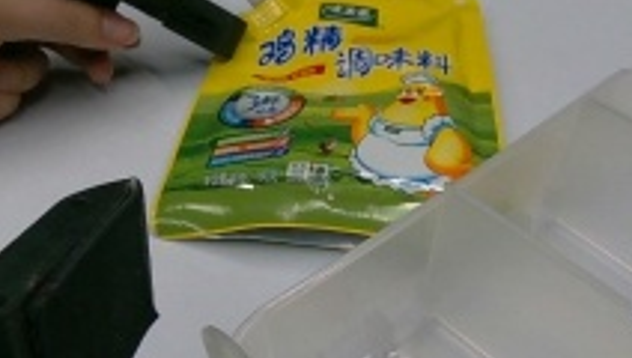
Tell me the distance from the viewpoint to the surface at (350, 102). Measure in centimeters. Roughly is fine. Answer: ~31 cm
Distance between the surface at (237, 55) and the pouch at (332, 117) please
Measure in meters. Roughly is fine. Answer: ~0.08 m
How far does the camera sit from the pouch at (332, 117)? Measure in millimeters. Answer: ~302 mm
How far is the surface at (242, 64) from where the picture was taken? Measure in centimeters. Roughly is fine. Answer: ~35 cm
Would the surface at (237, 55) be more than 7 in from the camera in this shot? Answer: yep
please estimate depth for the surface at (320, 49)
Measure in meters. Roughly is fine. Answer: ~0.34 m
